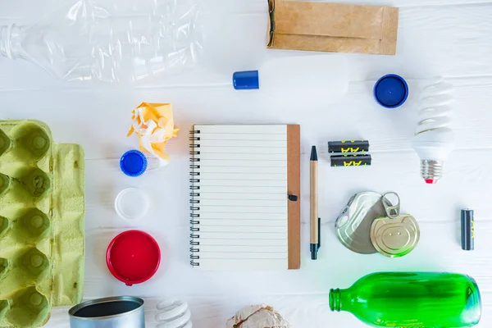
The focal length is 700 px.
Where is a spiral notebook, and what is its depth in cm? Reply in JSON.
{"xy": [244, 197], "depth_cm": 87.4}
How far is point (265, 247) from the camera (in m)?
0.873
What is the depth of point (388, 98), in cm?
87.0
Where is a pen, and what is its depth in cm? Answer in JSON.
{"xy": [314, 206], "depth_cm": 86.7}
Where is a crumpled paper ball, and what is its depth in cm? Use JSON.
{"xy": [153, 129], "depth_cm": 83.5}
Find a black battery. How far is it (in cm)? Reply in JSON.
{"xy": [348, 146], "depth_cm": 86.7}
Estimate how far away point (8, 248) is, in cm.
77.3
